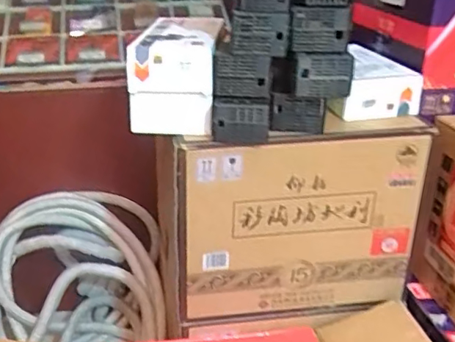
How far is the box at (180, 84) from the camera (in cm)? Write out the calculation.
Edge pixels: (173, 18), (173, 135)
Physical size ~ 17.8 cm
Size in the image = 135 - 18 = 117 px
Focal length ~ 540 px
Distance = focal length * physical size / size in the image = 540 * 17.8 / 117 = 82.2 cm
